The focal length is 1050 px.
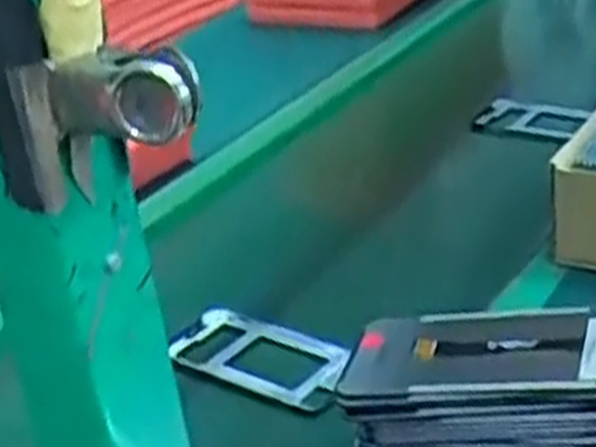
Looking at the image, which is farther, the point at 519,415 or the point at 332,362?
the point at 332,362

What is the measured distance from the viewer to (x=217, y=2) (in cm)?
267.8

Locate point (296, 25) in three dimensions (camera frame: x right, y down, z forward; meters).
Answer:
(-0.002, -0.293, 1.555)

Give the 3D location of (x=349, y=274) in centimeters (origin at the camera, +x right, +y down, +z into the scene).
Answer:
(8.6, 8.6, 178.1)

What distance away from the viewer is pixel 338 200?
1.631 meters

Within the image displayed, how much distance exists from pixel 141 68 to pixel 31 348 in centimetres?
12.5

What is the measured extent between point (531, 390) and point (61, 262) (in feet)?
0.932

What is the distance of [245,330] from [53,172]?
20.01 inches

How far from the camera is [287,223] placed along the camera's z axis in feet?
5.812

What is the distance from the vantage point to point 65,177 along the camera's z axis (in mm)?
344

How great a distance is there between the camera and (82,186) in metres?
0.352

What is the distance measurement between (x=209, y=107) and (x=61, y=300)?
151.8 centimetres

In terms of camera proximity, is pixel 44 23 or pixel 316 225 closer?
pixel 44 23

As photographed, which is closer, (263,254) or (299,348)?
(299,348)

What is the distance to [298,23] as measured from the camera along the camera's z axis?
1.551 m

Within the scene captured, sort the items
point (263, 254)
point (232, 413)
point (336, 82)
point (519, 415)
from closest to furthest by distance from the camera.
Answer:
1. point (519, 415)
2. point (232, 413)
3. point (336, 82)
4. point (263, 254)

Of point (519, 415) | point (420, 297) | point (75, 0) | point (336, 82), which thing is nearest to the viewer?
point (75, 0)

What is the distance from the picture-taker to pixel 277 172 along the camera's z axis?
5.550 ft

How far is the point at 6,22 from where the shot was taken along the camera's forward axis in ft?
1.034

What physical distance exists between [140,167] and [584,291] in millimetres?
568

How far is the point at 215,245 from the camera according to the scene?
76.67 inches

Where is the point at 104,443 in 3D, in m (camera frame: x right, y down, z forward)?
(-0.072, 0.081, 0.392)

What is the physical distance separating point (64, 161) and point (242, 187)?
1464 millimetres
